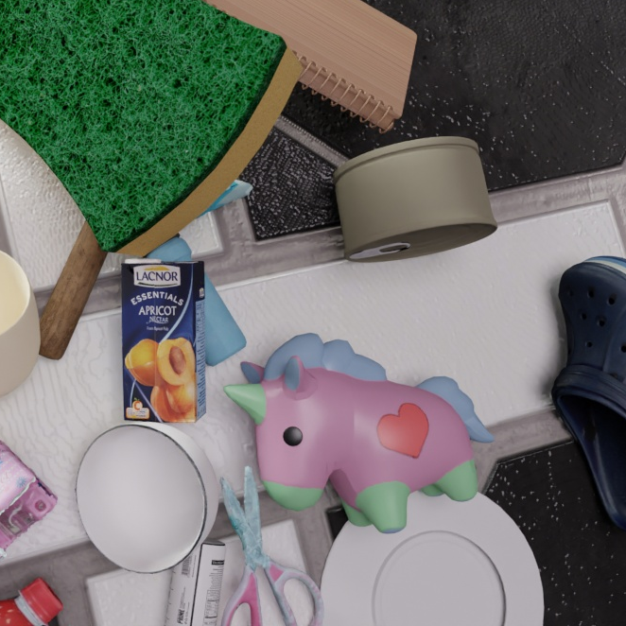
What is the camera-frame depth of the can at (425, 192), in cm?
74.2
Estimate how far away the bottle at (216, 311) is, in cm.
73.5
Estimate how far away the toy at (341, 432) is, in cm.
71.7
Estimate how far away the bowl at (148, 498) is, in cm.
68.1
